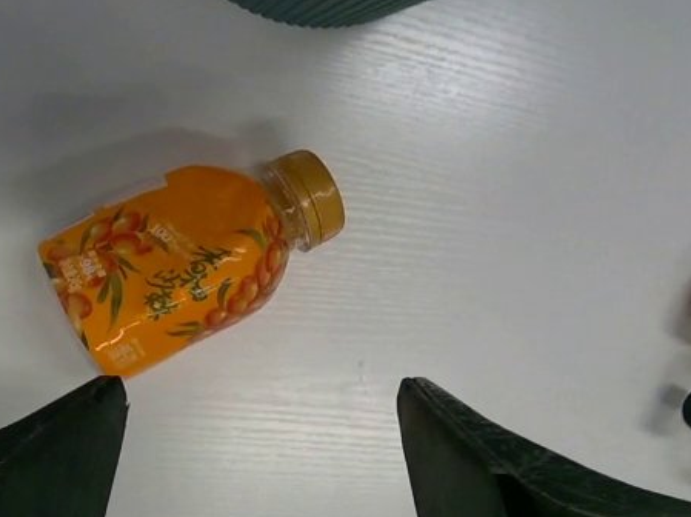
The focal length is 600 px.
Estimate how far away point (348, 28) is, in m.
0.266
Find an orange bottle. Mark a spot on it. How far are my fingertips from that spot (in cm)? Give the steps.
Where the fingertips would meet: pixel (259, 388), depth ≈ 14.9 cm
Orange bottle: pixel (190, 265), depth ≈ 21.7 cm
Forward = object depth - fingertip depth = 21.7 - 14.9 = 6.8 cm
Right of the fingertips ≈ -2.8 cm
Down from the fingertips ≈ -3.7 cm
Straight-line distance = √(forward² + right² + down²) = √(6.8² + (-2.8)² + (-3.7)²) = 8.2 cm
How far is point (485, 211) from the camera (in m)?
0.303
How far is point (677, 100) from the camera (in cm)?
31.4
